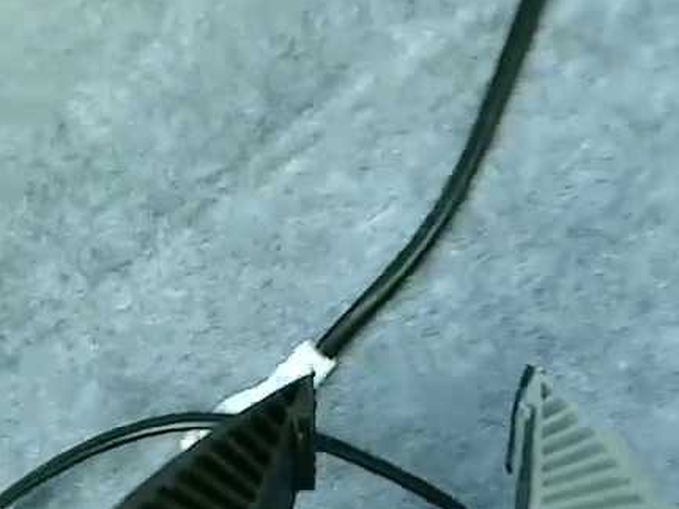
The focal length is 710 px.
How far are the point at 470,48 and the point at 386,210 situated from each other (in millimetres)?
38

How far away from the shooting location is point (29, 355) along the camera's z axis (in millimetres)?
173

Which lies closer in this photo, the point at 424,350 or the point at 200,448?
the point at 200,448

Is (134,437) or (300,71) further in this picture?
(134,437)

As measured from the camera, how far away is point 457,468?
185 mm

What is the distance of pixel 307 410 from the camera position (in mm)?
121

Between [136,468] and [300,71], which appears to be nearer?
[300,71]

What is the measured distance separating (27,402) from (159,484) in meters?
0.096

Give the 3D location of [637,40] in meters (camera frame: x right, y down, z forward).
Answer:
(0.060, -0.043, 0.146)

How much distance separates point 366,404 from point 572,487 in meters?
0.086

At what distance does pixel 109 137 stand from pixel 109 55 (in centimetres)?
1.7

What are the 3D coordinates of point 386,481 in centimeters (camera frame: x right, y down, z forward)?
(1.3, 6.0, 18.6)

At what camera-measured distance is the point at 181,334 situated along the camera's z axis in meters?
0.171

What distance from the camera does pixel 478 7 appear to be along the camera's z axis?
0.145m

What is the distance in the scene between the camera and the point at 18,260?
164 mm

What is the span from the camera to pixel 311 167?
0.156 metres

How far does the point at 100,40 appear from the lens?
0.148 meters

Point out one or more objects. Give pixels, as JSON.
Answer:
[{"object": "white plug", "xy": [276, 383]}]
